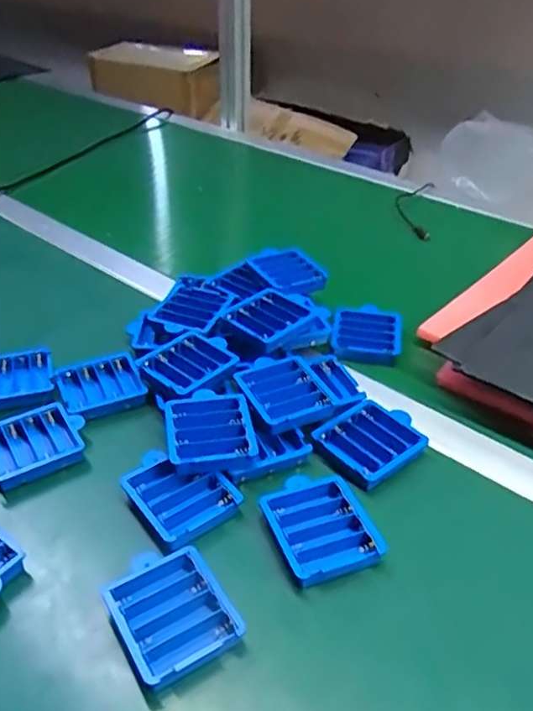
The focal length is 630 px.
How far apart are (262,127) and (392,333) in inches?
48.66

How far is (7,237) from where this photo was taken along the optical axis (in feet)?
2.740

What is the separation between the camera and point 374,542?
0.424m

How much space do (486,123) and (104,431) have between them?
1.192 meters

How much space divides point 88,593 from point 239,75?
90.7 cm

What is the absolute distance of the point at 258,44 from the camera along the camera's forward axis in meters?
2.058

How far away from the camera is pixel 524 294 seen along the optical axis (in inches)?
24.38

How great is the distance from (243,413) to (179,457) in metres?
0.067

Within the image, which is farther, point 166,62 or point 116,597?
point 166,62

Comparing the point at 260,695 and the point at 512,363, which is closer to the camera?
the point at 260,695

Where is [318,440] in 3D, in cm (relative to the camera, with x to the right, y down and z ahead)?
(4.1, 6.7, 50.0)

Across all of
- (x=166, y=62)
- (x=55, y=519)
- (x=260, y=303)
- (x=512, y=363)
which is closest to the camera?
(x=55, y=519)

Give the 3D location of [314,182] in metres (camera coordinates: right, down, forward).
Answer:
(0.091, -0.331, 1.211)

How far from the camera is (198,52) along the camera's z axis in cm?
191.9

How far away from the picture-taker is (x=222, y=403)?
1.666ft

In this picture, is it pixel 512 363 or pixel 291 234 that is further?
pixel 291 234

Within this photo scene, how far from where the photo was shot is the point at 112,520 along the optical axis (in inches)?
17.56

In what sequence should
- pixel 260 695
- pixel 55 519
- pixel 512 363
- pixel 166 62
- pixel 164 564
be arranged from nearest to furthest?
1. pixel 260 695
2. pixel 164 564
3. pixel 55 519
4. pixel 512 363
5. pixel 166 62

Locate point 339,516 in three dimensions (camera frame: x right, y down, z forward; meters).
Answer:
(0.050, 0.112, 0.443)

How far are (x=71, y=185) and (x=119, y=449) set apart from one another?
786 millimetres

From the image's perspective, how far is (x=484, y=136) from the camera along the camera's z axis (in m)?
1.381

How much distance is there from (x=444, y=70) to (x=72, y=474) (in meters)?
1.775

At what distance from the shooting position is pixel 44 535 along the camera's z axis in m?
0.438
